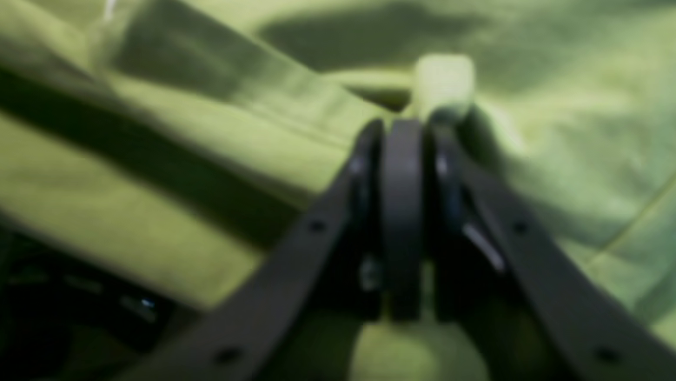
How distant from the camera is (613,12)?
12.3 cm

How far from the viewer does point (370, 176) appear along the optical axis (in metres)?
0.100

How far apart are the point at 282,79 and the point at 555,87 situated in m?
0.076

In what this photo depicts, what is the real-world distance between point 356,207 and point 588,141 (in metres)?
0.069

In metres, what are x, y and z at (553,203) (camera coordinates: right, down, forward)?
(0.056, 0.003, 0.115)

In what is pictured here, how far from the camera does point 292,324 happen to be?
0.212ft

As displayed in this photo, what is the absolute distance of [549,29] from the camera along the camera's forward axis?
0.126m

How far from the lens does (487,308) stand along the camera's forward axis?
0.081 metres

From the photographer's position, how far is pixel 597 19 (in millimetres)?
124

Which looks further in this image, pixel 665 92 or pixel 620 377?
pixel 665 92

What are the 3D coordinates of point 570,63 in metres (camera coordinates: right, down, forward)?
(0.066, -0.036, 0.126)

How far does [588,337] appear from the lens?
5.5cm

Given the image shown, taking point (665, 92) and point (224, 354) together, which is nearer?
point (224, 354)

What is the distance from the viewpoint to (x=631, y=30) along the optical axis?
122 mm

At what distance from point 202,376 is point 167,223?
0.103 metres

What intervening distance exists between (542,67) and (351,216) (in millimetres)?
78

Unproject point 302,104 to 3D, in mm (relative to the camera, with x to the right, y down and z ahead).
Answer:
(-9, -23, 133)

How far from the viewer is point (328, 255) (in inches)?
3.08

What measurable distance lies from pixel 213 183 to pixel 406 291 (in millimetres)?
81
